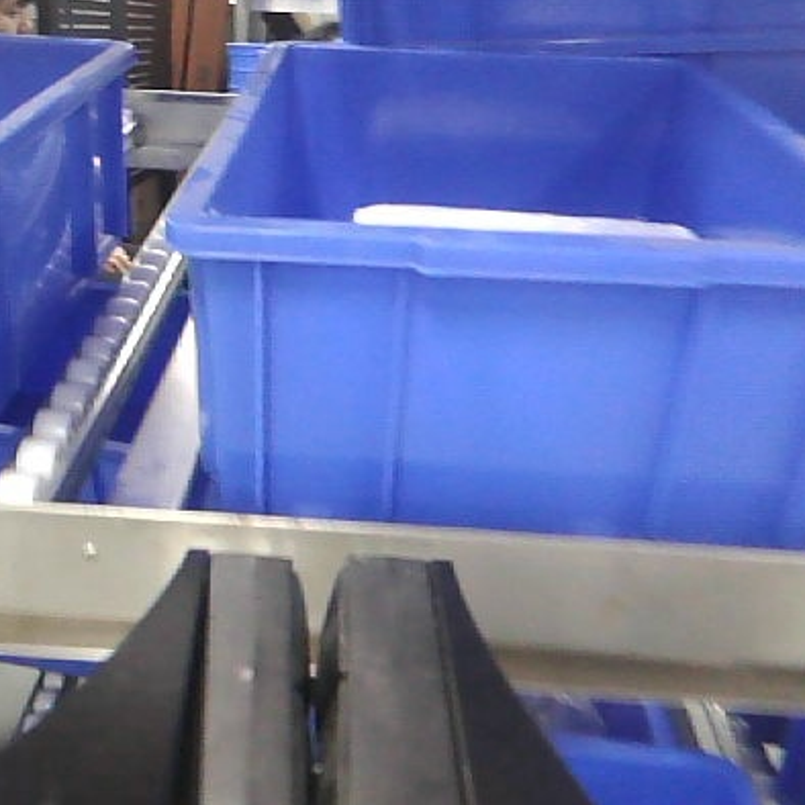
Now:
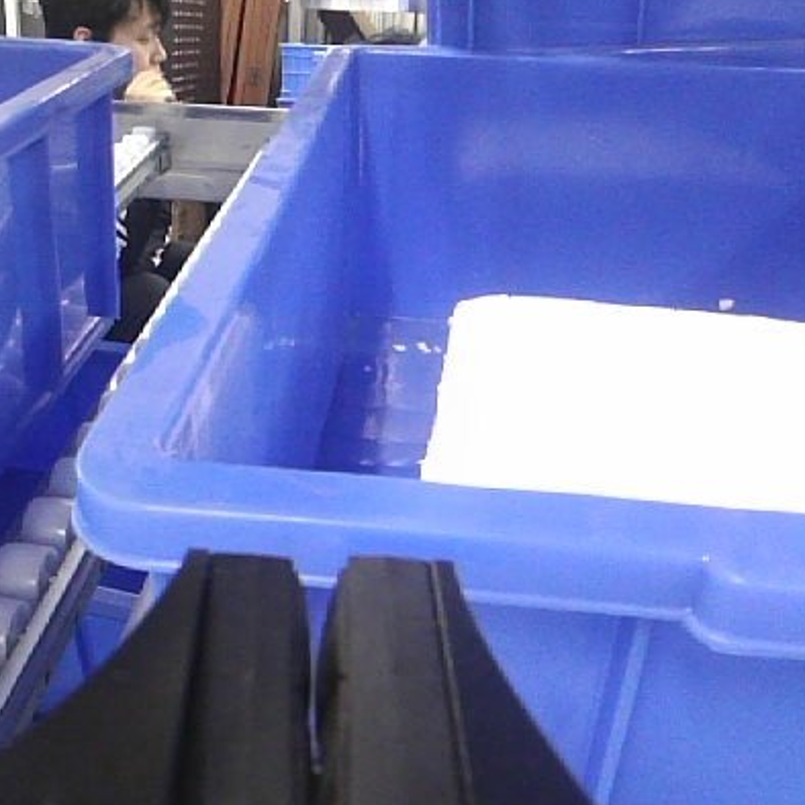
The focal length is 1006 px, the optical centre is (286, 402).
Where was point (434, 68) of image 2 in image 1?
[344, 57]
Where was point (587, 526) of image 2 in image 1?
[373, 231]
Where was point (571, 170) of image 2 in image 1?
[438, 128]
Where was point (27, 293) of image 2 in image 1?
[73, 212]
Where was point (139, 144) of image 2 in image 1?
hidden
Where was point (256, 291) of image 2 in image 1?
[232, 171]
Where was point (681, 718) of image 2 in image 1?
[426, 333]
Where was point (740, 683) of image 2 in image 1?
[446, 311]
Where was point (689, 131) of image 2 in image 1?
[515, 100]
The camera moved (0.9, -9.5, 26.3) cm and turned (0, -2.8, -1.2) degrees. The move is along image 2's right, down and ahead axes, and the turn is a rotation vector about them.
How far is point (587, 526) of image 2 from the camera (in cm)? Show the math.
Same point in image 1: (373, 231)
Lens distortion: small
With the camera's turn undone = (373, 231) rotated by (0, 2.8, 1.2) degrees = (426, 232)
Shift in y = 232 - 526 = -294 px
Pixels from centre = 232 - 402 = -170 px
Depth = (focal length · move down - pixels from centre · move ahead) / shift = (1006 · (-9.5) - (-170) · 26.3) / (-294) = (-9557 - (-4471)) / (-294) = -5086 / (-294) = 17.3 cm
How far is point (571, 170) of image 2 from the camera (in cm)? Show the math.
Same point in image 1: (438, 128)
Lens distortion: small
With the camera's turn undone = (438, 128) rotated by (0, 2.8, 1.2) degrees = (494, 129)
Shift in x = 494 - 571 = -77 px
Pixels from centre = 494 - 286 = 208 px
Depth = (focal length · move right - pixels from centre · move ahead) / shift = (1006 · 0.9 - 208 · 26.3) / (-77) = (905.4 - 5470.4) / (-77) = -4565 / (-77) = 59.3 cm
